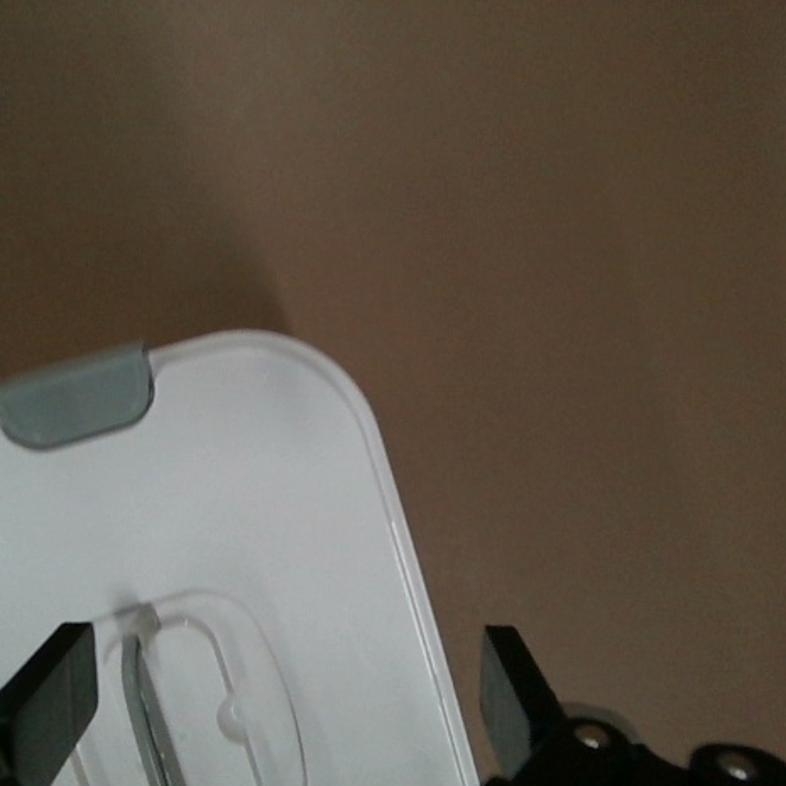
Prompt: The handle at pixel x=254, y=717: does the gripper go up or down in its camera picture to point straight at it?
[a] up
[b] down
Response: [b]

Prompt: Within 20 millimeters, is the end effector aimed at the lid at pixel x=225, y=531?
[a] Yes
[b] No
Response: [b]

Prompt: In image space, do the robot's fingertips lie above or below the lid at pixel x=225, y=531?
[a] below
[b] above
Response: [a]

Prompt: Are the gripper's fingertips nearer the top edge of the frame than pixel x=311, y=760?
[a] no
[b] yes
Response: [b]

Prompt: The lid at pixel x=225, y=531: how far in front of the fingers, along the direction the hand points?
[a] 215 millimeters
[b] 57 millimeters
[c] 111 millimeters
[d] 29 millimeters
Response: [c]

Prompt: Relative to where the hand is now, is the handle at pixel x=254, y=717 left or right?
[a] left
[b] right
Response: [a]

